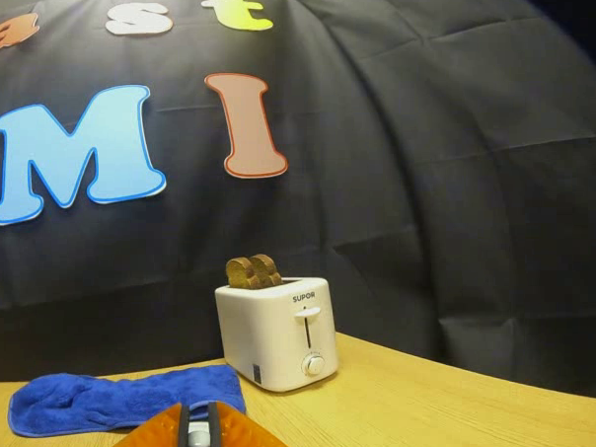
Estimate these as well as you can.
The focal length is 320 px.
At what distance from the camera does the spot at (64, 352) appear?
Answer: roughly 0.452m
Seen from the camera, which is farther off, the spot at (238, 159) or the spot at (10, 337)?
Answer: the spot at (238, 159)
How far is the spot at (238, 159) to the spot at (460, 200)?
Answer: roughly 0.503m
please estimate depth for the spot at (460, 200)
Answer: roughly 0.599m
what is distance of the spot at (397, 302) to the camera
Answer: roughly 0.692m
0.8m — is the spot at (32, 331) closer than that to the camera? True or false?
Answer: true
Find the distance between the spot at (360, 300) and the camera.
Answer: roughly 0.733m
